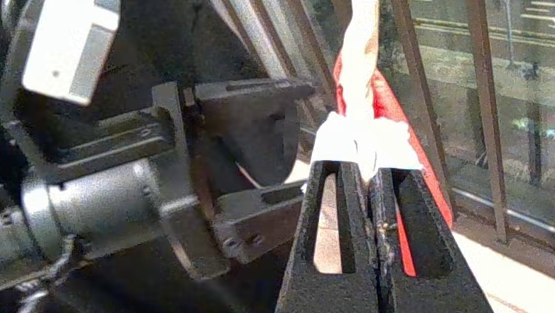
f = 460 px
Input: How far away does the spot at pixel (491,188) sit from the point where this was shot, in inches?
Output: 33.5 inches.
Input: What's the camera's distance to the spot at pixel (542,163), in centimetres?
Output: 75.1 centimetres.
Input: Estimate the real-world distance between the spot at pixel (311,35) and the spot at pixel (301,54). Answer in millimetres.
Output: 85 millimetres.
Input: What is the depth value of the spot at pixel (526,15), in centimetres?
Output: 57.6 centimetres.
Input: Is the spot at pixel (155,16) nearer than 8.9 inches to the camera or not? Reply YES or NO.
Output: NO.
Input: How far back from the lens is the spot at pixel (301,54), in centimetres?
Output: 106.1 centimetres.
